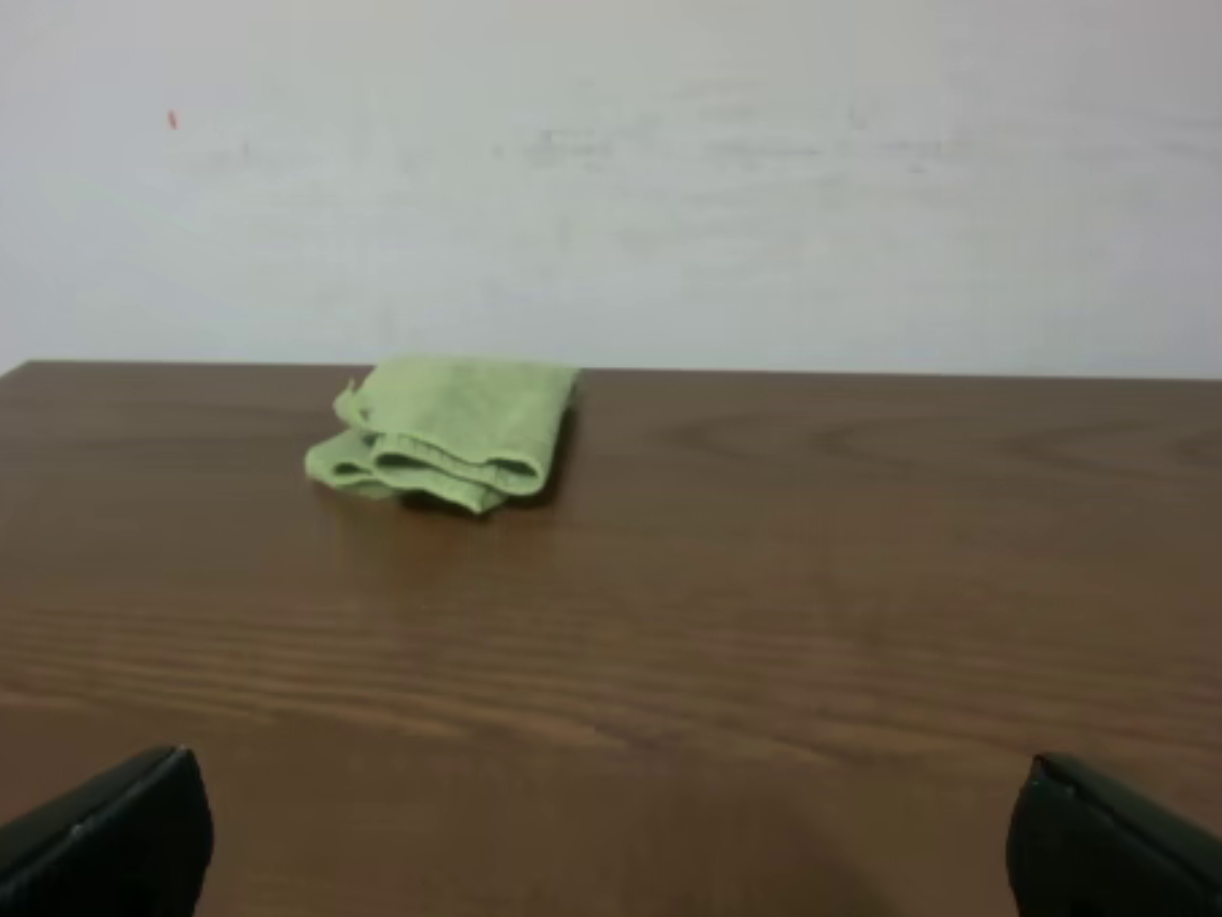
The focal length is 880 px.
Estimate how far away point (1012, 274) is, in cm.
58.5
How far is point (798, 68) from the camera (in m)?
0.55
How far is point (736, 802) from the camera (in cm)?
30.2
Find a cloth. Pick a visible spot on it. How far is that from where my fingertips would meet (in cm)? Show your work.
Where the fingertips would meet: pixel (592, 800), depth ≈ 9.5 cm
Cloth: pixel (452, 417), depth ≈ 47.8 cm
Forward = object depth - fingertip depth = 47.8 - 9.5 = 38.3 cm
Right of the fingertips ≈ -8.0 cm
Down from the fingertips ≈ -7.2 cm
Total distance = √(forward² + right² + down²) = √(38.3² + (-8.0)² + (-7.2)²) = 39.8 cm
